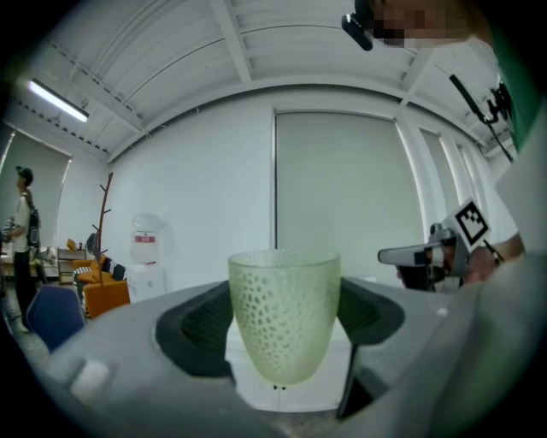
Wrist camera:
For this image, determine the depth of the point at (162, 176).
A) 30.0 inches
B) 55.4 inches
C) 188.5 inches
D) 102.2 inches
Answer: B) 55.4 inches
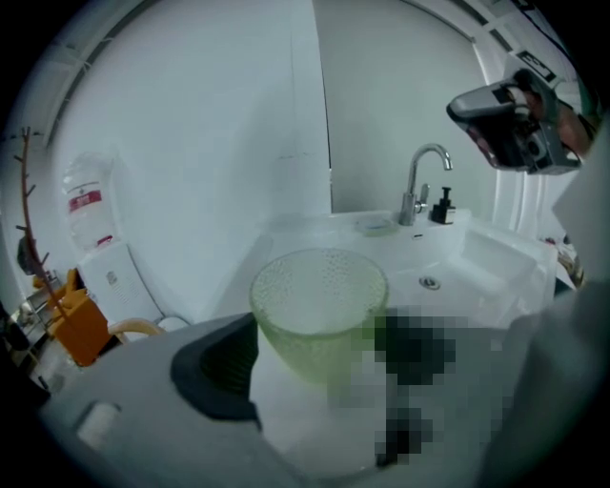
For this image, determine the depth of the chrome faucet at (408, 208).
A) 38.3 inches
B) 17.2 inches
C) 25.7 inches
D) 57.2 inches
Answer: B) 17.2 inches
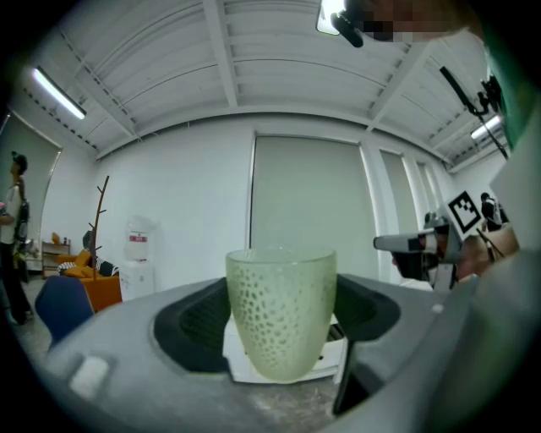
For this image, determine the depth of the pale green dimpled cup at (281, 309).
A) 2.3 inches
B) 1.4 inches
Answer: A) 2.3 inches
